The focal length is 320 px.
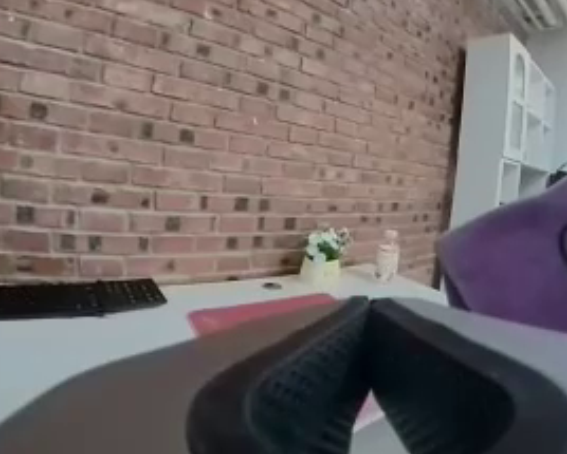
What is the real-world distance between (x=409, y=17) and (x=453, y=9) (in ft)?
1.539

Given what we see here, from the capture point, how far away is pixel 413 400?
89mm

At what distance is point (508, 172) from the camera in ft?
4.407

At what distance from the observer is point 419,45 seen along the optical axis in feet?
4.001

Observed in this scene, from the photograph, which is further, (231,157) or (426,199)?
(426,199)

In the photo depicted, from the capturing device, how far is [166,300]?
0.772m

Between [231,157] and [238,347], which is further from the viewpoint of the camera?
[231,157]

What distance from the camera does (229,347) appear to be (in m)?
0.090

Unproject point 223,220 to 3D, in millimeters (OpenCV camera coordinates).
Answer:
(-174, -16, 958)

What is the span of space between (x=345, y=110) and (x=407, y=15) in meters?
0.600

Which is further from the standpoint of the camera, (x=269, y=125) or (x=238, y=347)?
(x=269, y=125)

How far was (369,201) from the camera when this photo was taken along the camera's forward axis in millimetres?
1263

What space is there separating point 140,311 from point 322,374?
2.461ft

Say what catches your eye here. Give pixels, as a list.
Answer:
- thin red strip (271,311)

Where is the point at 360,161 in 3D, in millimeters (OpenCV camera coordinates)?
(293, -249, 1190)

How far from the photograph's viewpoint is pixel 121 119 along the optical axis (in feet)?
2.454

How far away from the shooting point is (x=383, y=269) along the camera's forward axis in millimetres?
1040

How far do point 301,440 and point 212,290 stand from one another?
2.833 ft
